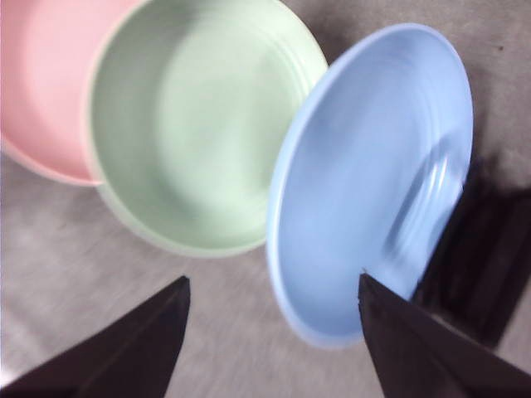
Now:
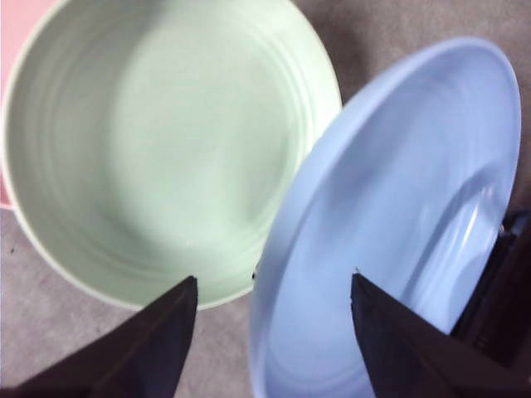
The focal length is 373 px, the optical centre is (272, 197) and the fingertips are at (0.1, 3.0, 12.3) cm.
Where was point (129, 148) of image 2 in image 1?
[170, 129]
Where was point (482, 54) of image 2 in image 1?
[425, 36]
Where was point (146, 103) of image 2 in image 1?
[182, 93]
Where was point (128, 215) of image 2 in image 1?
[172, 181]
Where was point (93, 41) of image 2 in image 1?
[143, 46]
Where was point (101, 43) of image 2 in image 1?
[148, 48]
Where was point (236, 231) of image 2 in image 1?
[254, 194]
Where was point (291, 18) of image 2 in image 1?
[292, 24]
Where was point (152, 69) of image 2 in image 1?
[186, 66]
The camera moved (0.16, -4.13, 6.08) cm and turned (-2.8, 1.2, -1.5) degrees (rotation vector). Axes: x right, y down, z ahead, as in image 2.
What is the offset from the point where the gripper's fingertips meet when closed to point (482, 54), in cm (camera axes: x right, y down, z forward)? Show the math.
In image 1: (425, 36)
Lens distortion: small
Without the rotation = (425, 36) rotated by (2.8, -1.2, 1.5) degrees = (424, 19)
Disparity in x = 424 - 482 = -58 px
Pixels from centre = 424 - 272 = 152 px
Depth = (focal length · move right - pixels from centre · move ahead) / disparity = (373 · 0.16 - 152 · 6.08) / (-58) = (59.68 - 924.16) / (-58) = -864.48 / (-58) = 14.9 cm
Right of the camera = (x - centre x) · depth / focal length = (482 - 272) · 14.9 / 373 = 8.4 cm
Down from the camera = (y - centre y) · depth / focal length = (54 - 197) · 14.9 / 373 = -5.7 cm
From the fingertips = (right, down, depth) - fingertips = (8.4, -5.7, 14.9) - (0.1, 3.0, 12.3) = (8.3, -8.7, 2.6) cm
Would closing now pinch that exact spot? no
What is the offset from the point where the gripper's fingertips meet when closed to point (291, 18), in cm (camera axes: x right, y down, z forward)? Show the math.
In image 1: (292, 24)
Lens distortion: small
Without the rotation = (292, 24) rotated by (2.8, -1.2, 1.5) degrees = (289, 2)
Disparity in y = 2 - 18 = -16 px
Pixels from centre = 2 - 197 = -195 px
Depth = (focal length · move down - pixels from centre · move ahead) / disparity = (373 · (-4.13) - (-195) · 6.08) / (-16) = (-1540.49 - (-1185.6)) / (-16) = -354.89 / (-16) = 22.2 cm
Right of the camera = (x - centre x) · depth / focal length = (291 - 272) · 22.2 / 373 = 1.1 cm
Down from the camera = (y - centre y) · depth / focal length = (18 - 197) · 22.2 / 373 = -10.7 cm
From the fingertips = (right, down, depth) - fingertips = (1.1, -10.7, 22.2) - (0.1, 3.0, 12.3) = (1.0, -13.7, 9.9) cm
Would closing now pinch that exact spot? no
